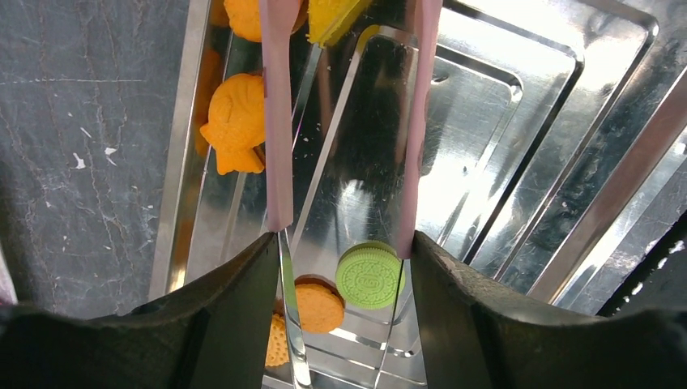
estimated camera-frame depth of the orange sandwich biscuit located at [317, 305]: 237 millimeters
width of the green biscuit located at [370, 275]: 42 millimeters
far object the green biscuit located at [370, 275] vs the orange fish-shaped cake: the green biscuit
